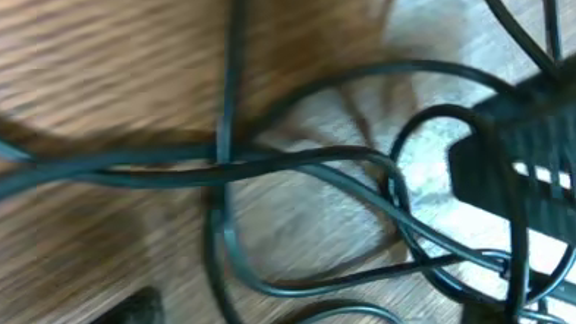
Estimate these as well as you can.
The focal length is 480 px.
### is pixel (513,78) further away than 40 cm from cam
nope

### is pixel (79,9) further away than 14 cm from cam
nope

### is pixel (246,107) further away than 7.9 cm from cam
yep

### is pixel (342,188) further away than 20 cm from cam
nope

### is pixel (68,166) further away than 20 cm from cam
nope

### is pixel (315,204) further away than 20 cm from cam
nope

